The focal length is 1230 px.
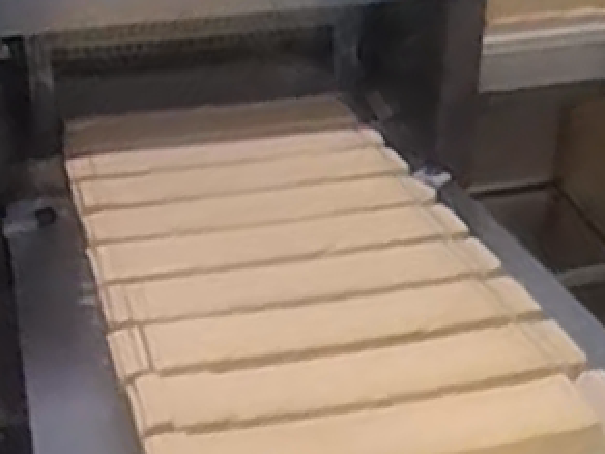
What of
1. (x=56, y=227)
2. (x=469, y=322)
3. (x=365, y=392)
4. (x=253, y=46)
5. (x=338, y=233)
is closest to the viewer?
(x=365, y=392)

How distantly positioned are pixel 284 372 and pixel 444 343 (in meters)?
0.15

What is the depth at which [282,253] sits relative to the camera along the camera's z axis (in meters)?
1.27

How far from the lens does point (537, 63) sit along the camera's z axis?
2273mm

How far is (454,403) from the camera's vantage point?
1005 millimetres

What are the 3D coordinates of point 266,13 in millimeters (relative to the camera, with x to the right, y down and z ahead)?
(-42, -251, 1455)

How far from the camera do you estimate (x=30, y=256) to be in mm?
1405

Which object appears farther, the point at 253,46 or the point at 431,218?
the point at 253,46

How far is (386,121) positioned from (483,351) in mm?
751

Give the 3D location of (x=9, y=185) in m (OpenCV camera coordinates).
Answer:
(-0.379, -0.054, 1.610)

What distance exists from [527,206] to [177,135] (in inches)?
56.60

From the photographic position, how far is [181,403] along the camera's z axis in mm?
1018

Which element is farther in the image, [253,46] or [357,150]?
[253,46]

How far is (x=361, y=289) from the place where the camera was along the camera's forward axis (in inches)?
46.66

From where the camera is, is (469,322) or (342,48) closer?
(469,322)

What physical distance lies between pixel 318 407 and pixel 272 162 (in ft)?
1.73

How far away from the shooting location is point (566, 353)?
3.504 ft

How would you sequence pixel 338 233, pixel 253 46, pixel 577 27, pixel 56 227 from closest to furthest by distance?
pixel 338 233 → pixel 56 227 → pixel 253 46 → pixel 577 27

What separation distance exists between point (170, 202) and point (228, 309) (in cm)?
27.7

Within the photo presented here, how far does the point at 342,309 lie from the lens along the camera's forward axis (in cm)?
114.8

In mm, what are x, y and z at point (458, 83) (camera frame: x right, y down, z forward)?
(199, -182, 1567)

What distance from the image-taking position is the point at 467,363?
1.06 metres

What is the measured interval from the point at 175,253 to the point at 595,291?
1560 mm
